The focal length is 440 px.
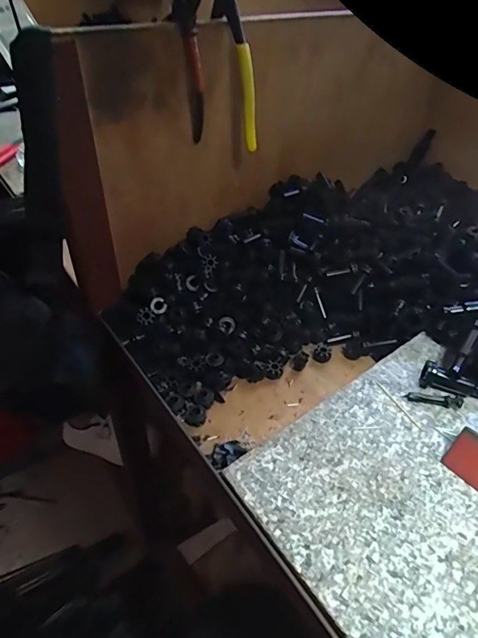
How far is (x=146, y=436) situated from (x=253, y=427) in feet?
2.315

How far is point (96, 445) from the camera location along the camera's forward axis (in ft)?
3.532

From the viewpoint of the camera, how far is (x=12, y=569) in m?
1.070

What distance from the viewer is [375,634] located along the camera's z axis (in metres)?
0.284

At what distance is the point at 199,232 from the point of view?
1.764 ft

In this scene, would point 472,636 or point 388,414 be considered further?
point 388,414

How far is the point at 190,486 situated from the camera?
38.85 inches

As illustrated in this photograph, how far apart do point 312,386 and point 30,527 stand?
994 millimetres

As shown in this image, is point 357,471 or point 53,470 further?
point 53,470

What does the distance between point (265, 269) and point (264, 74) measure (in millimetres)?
216

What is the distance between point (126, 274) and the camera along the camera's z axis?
0.515 meters

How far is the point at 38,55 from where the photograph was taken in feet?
1.091

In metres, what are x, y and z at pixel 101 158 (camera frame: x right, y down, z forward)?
(-0.130, -0.153, 0.408)

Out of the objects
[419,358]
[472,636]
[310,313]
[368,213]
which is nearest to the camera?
[472,636]

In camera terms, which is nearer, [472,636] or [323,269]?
[472,636]

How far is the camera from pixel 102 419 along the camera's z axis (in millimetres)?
1059

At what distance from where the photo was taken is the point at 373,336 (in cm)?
49.5

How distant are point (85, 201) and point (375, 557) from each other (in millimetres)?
398

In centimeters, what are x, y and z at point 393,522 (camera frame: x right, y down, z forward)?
(11.5, 15.1, 33.5)

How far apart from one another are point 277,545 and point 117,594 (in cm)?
79.6

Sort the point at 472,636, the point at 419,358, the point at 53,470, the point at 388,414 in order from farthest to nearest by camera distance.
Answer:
the point at 53,470 > the point at 419,358 > the point at 388,414 > the point at 472,636

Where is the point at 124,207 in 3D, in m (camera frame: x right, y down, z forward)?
(-0.123, -0.120, 0.465)

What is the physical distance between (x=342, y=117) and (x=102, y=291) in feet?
1.368
